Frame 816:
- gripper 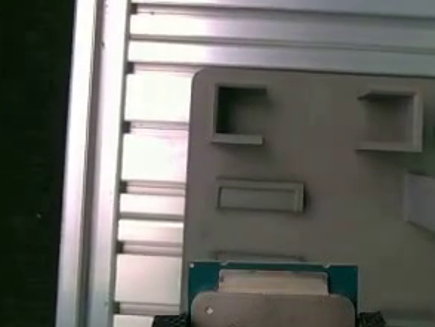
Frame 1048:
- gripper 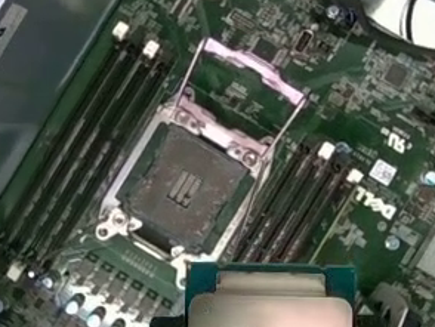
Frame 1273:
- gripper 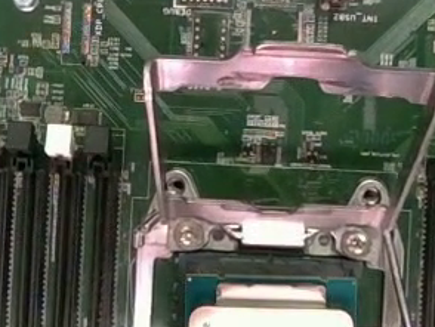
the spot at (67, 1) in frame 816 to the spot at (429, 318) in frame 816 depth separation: 0.832 meters
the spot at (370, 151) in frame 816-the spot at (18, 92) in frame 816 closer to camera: the spot at (370, 151) in frame 816
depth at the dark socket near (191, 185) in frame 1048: 0.349 meters
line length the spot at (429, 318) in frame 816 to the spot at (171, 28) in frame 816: 0.254 meters
